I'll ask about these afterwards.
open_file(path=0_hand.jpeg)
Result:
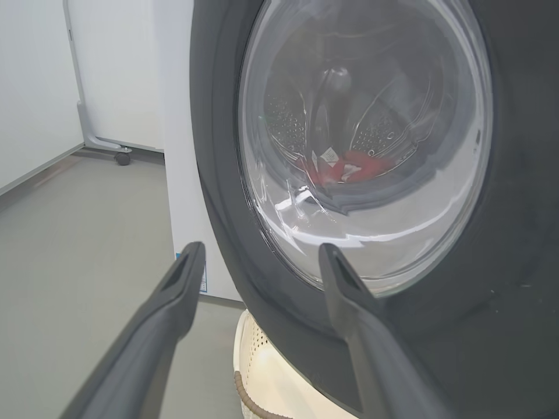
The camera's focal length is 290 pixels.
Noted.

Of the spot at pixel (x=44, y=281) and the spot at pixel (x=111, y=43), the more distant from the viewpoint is the spot at pixel (x=111, y=43).
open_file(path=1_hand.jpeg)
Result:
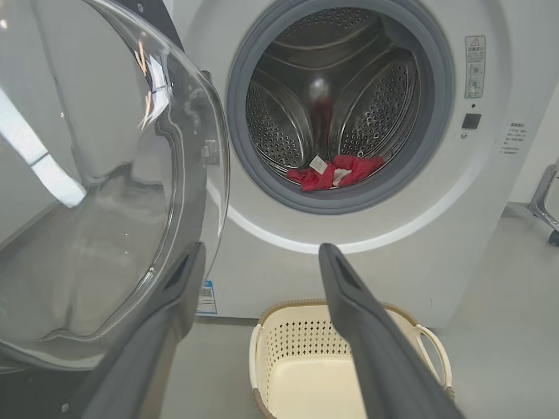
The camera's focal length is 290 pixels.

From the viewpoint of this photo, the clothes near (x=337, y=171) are 21.5 in away.
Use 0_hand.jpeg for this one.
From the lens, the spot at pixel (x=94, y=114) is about 39.7 in away.
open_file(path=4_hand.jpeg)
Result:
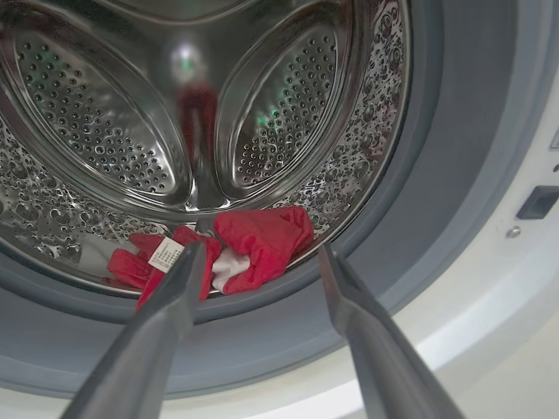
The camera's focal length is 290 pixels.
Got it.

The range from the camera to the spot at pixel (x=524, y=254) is 6.6 in.
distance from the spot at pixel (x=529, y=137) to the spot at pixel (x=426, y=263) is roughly 2.8 in
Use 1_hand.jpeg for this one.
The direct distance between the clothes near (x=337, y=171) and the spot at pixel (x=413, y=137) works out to 5.6 in.
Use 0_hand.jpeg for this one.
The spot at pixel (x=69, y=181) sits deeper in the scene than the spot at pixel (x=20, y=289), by 13.9 in.
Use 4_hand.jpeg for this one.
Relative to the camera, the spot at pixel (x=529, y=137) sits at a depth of 4.7 in.
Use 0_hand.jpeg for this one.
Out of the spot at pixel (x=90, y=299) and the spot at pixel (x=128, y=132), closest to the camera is the spot at pixel (x=90, y=299).
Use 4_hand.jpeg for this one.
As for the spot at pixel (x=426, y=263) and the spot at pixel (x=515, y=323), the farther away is the spot at pixel (x=515, y=323).
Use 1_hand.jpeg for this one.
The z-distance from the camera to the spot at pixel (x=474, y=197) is 18.0 in.
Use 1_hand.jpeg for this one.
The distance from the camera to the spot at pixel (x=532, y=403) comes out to 19.9 in.
